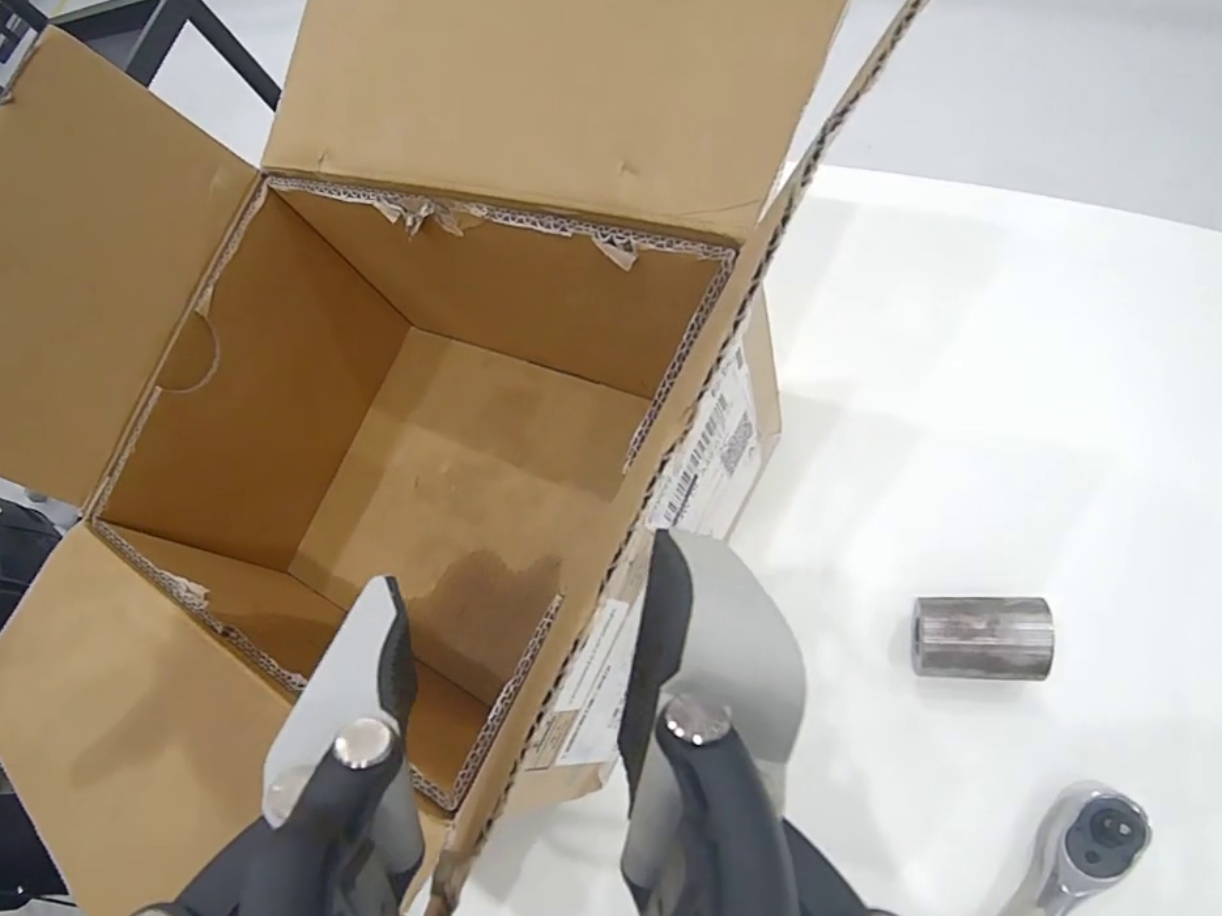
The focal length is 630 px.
Input: The short metal cylinder located at (983, 640) — how wide is it in reality? In mm, please.
Output: Approximately 36 mm
Input: how far the dark stain located at (498, 576) from the white table located at (1098, 387)
In mm, please.
Output: Approximately 343 mm
Input: Which has the larger distance to the camera, the dark stain located at (498, 576) or the short metal cylinder located at (983, 640)?
Output: The dark stain
Input: Where along the depth axis is the ratchet wrench located at (1051, 898), counting from the camera? In mm, please.
Output: Approximately 268 mm
